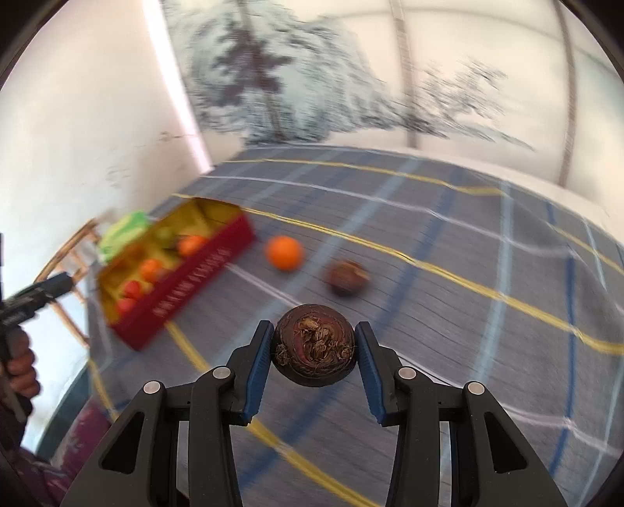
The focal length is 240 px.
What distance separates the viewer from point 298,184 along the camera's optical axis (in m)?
0.45

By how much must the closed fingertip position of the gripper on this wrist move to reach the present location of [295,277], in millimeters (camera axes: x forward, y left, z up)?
(138, 21, 22)

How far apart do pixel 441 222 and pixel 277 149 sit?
57.0cm

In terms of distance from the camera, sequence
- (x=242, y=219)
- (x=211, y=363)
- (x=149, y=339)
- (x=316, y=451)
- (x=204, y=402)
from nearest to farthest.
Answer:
1. (x=204, y=402)
2. (x=316, y=451)
3. (x=211, y=363)
4. (x=149, y=339)
5. (x=242, y=219)

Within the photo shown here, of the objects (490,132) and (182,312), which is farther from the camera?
(490,132)

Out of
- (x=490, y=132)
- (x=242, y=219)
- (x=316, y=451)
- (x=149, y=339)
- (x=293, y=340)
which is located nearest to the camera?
(x=293, y=340)

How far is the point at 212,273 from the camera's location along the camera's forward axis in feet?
0.94

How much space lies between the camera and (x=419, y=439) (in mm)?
46

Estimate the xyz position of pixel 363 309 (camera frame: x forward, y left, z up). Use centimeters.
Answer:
(22.0, -4.7, -4.2)

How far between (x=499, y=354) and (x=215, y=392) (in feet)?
0.70

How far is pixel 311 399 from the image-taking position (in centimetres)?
16.6

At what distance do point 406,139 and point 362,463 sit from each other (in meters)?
0.77

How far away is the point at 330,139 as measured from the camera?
0.75m

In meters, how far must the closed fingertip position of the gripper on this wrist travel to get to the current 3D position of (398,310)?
0.11

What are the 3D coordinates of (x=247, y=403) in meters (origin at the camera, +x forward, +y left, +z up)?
(0.067, 0.021, -0.045)

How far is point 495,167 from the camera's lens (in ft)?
1.33

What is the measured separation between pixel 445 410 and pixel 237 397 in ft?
0.23

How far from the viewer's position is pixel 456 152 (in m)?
0.55

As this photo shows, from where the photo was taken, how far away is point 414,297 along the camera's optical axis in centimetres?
21.7

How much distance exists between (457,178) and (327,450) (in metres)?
0.46

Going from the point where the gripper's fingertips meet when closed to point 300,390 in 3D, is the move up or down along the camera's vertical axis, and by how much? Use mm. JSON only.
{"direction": "down", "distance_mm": 63}

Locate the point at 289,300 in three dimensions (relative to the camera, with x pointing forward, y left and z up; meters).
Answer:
(0.246, 0.024, -0.036)

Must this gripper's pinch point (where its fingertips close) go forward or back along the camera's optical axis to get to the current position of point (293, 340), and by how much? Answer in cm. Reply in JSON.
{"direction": "back", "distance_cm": 2.4}

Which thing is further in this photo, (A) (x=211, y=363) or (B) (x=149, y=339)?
(B) (x=149, y=339)

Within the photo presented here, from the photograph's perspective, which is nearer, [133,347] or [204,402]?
[204,402]

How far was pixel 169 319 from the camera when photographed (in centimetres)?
24.9

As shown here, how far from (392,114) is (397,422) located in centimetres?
75.8
